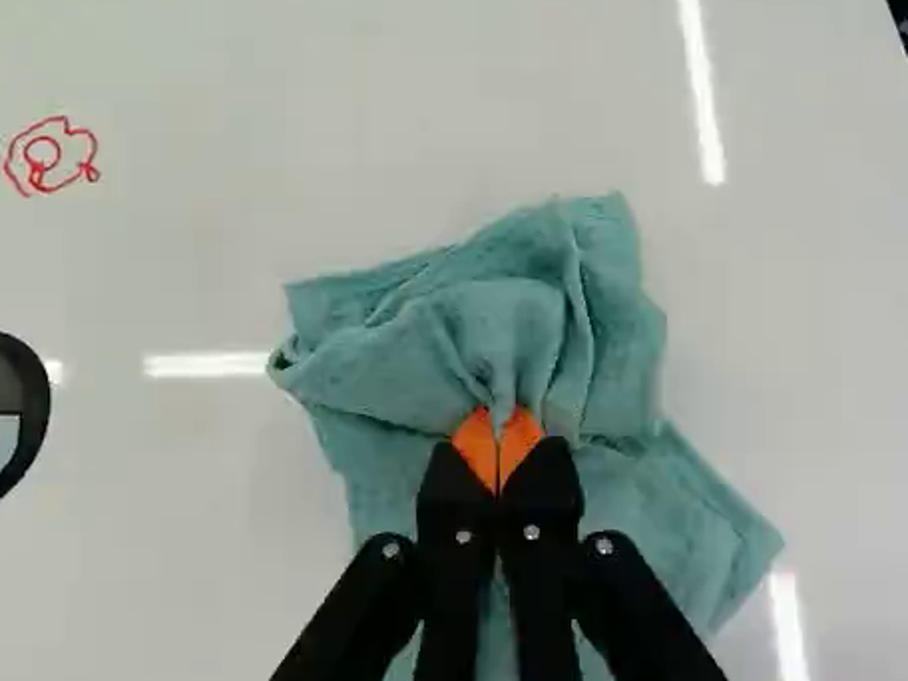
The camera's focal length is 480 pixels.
### how wide would u say the red scribble near 44,156 is
Answer in cm.
~5.4 cm

### Depth reading at the white tabletop near 138,642 (cm)?
~19.6 cm

### Work out how far the red scribble near 44,156 is from the camera's viewpoint. Answer in cm.
~25.3 cm

